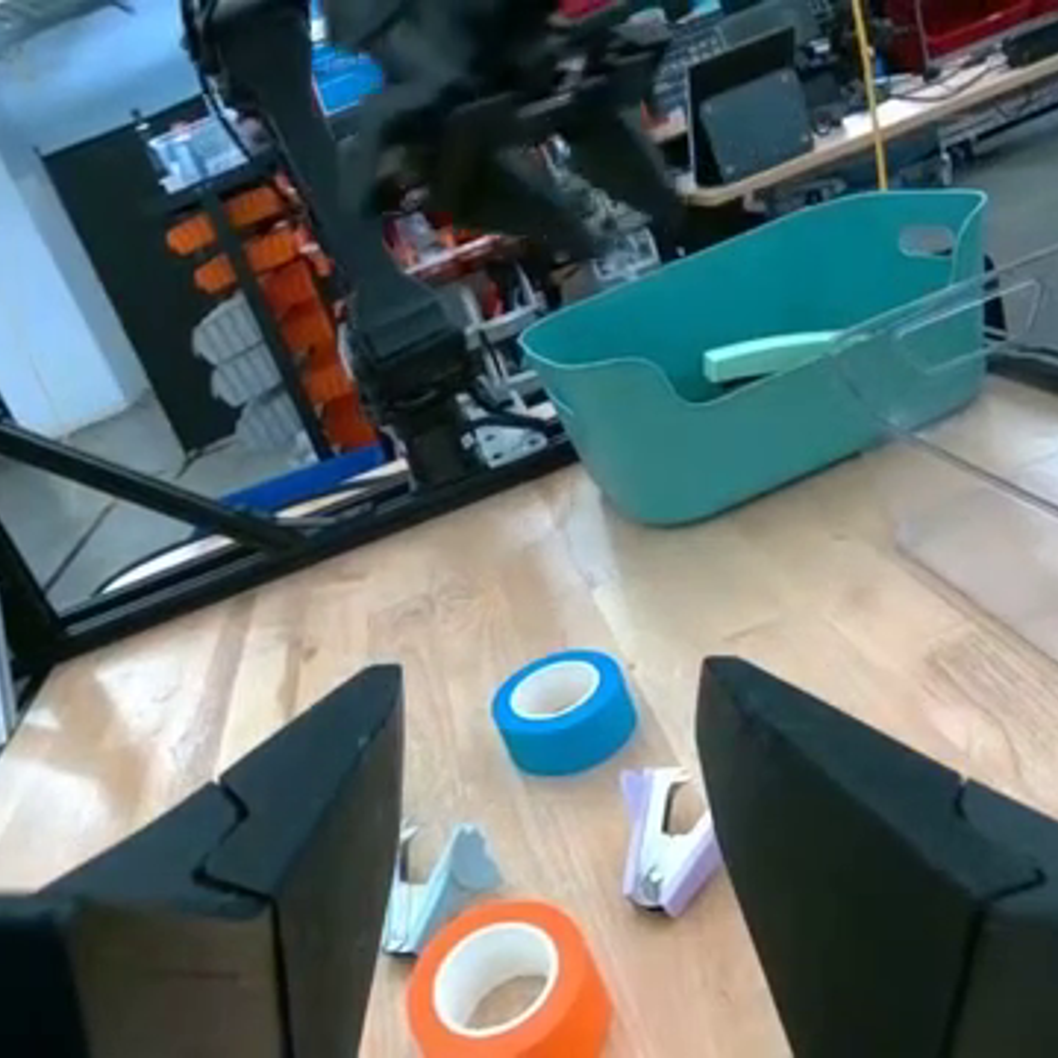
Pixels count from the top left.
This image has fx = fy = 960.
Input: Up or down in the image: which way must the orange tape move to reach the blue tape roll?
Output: up
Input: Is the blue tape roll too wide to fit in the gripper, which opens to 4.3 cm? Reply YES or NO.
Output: YES
